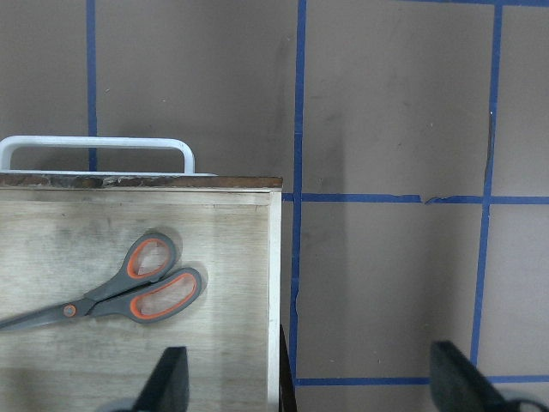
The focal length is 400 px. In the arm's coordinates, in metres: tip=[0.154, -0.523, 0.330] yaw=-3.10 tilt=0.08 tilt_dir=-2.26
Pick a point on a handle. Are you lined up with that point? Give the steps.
Handle: at (180, 289)
Spot straight below the gripper: (281, 267)
Error right in the picture ≈ -0.093 m
Error up in the picture ≈ -0.028 m
Picture right, in the arm's axes = (cos(yaw), sin(yaw)) = (cos(-3.10), sin(-3.10)) = (-0.999, -0.042)
Picture up, in the arm's axes = (-sin(yaw), cos(yaw)) = (0.042, -0.999)
Move = error right × picture right + error up × picture up = -0.093 × (-0.999, -0.042) + (-0.028) × (0.042, -0.999) = (0.092, 0.032) m
Target = tip + move = (0.154, -0.523) + (0.092, 0.032) = (0.246, -0.491) m
Length of the move = √(0.092² + 0.032²) = 0.097 m
Lined up (within 0.02 m)? 0.097 ≥ 0.02, so no
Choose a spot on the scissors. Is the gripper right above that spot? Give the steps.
Scissors: at (141, 292)
Spot straight below the gripper: (281, 267)
Error right in the picture ≈ -0.127 m
Error up in the picture ≈ -0.027 m
Picture right, in the arm's axes = (cos(yaw), sin(yaw)) = (cos(-3.10), sin(-3.10)) = (-0.999, -0.042)
Picture up, in the arm's axes = (-sin(yaw), cos(yaw)) = (0.042, -0.999)
Move = error right × picture right + error up × picture up = -0.127 × (-0.999, -0.042) + (-0.027) × (0.042, -0.999) = (0.126, 0.032) m
Target = tip + move = (0.154, -0.523) + (0.126, 0.032) = (0.280, -0.491) m
Length of the move = √(0.126² + 0.032²) = 0.130 m
Lined up (within 0.02 m)? 0.130 ≥ 0.02, so no
